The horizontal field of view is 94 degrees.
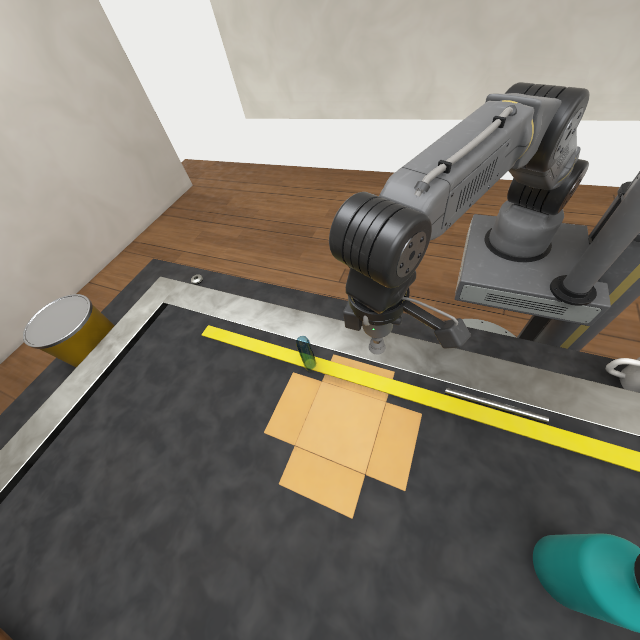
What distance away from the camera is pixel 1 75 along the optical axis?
1.729 m

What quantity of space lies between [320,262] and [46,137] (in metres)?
1.983

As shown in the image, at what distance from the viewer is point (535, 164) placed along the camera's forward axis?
1.371 ft

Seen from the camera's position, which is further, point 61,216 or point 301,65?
point 301,65

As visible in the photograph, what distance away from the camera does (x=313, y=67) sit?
328.0 cm

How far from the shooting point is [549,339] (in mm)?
926

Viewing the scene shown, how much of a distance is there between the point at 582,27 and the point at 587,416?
351.6 cm

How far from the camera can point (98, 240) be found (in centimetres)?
241.2

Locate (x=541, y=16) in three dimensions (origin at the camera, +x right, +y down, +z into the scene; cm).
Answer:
(178.3, -244.3, 240.6)

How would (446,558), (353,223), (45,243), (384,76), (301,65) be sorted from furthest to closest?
1. (301,65)
2. (384,76)
3. (45,243)
4. (446,558)
5. (353,223)

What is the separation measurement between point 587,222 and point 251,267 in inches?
92.45

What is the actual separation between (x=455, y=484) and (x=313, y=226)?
2225mm

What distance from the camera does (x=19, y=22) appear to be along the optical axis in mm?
1746

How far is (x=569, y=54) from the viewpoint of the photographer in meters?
2.507

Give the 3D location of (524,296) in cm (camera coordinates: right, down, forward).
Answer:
(49.8, -5.7, 72.9)

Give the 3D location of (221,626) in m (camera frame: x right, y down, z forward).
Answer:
(-0.134, 0.418, 0.407)

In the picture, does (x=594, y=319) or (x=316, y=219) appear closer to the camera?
(x=594, y=319)

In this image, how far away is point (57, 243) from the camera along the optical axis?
2163 mm

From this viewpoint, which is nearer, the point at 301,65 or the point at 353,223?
the point at 353,223

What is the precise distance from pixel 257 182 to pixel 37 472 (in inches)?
115.21

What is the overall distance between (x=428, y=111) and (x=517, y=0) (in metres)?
0.965

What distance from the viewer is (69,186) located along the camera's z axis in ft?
7.058

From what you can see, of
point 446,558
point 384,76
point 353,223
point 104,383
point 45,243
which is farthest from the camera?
point 384,76
